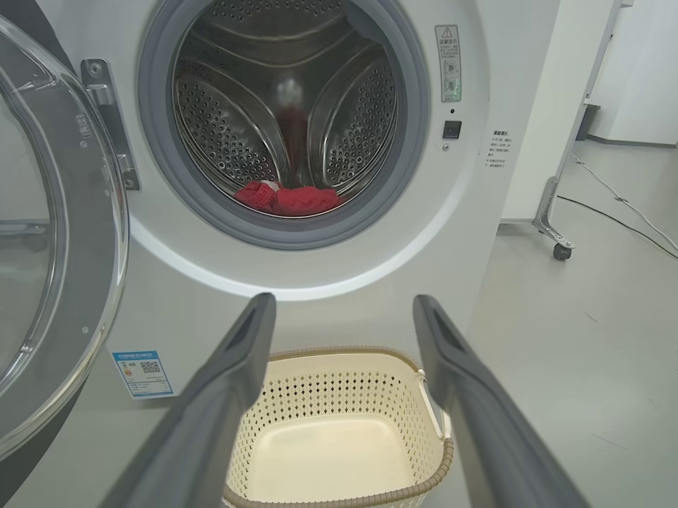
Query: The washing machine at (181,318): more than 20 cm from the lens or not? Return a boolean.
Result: True
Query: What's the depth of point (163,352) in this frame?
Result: It's about 50.5 cm away.
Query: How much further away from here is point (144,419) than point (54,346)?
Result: 28.7 cm.
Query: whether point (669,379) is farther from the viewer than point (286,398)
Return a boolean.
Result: True
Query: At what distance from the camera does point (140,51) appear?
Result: It's about 34.8 cm away.
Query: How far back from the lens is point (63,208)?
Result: Close to 28.5 cm.
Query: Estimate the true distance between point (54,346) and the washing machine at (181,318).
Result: Just about 21.5 cm.
